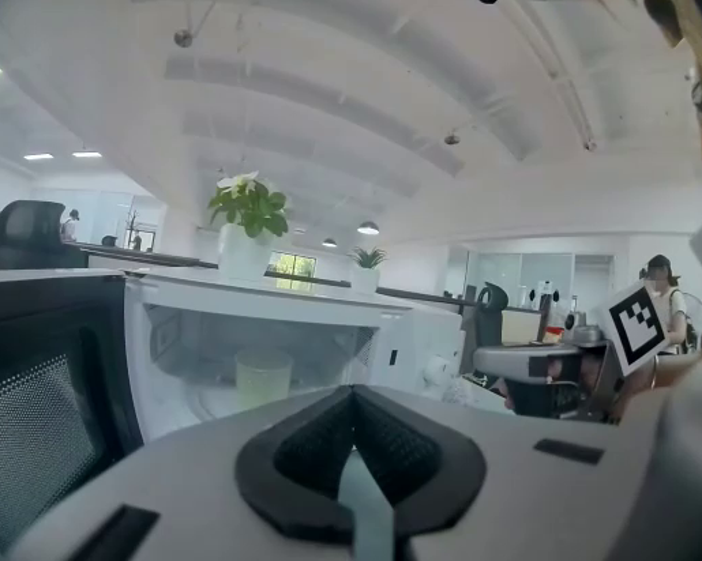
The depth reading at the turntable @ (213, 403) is 0.26 meters.
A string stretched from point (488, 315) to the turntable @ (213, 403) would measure 1.31 meters.
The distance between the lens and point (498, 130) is 2.21 meters.
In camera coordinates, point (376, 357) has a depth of 0.27 meters.
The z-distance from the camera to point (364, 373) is 0.28 meters.
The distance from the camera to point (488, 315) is 1.08 meters.
